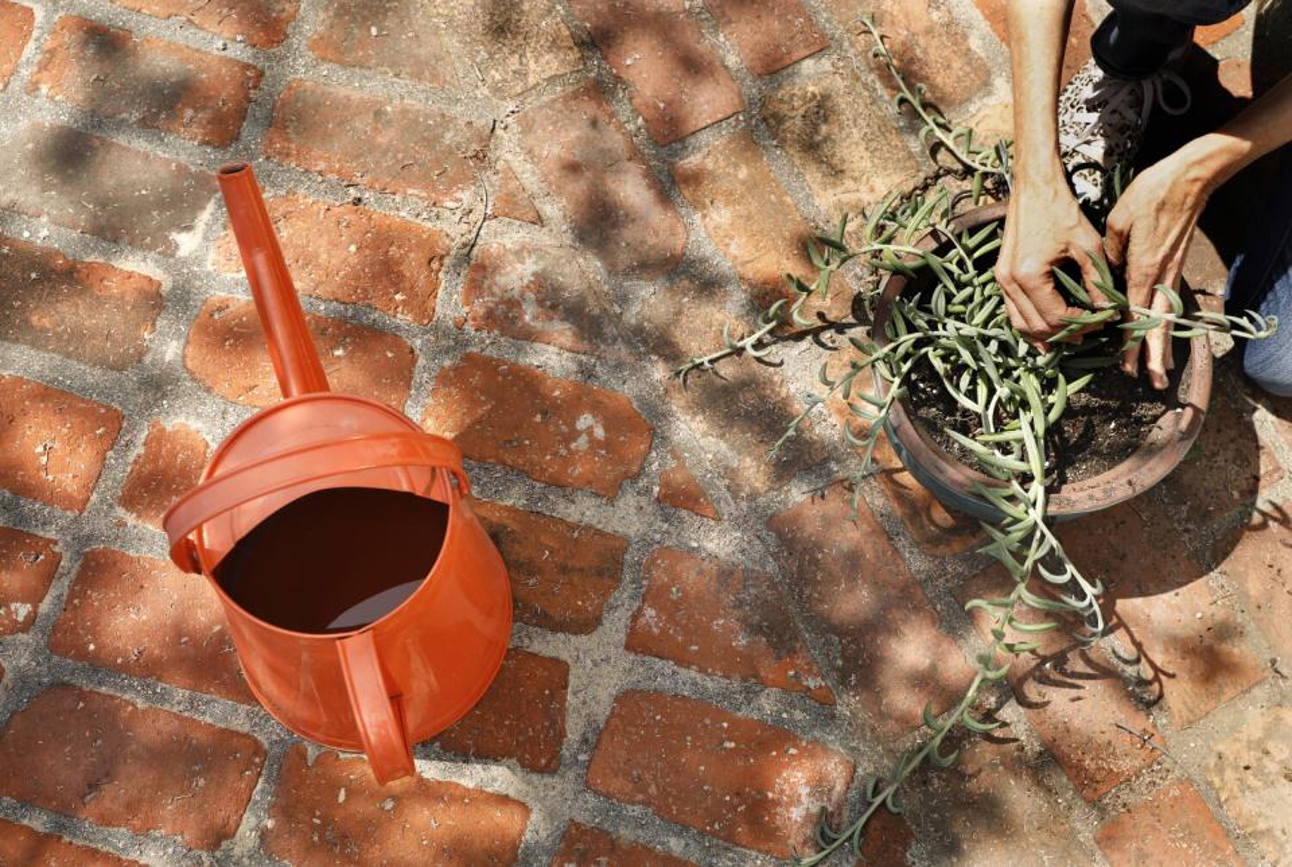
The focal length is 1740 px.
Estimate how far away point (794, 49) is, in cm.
158.8
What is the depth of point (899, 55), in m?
1.585
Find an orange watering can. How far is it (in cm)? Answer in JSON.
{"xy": [342, 547], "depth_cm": 133.2}
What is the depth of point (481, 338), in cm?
152.0
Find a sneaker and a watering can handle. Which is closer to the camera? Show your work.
Sneaker: pixel (1109, 124), depth ≈ 146.8 cm
Watering can handle: pixel (299, 474), depth ≈ 115.0 cm
Comparison: 115.0 < 146.8
Closer: watering can handle
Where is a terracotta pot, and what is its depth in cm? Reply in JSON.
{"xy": [1071, 493], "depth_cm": 134.5}
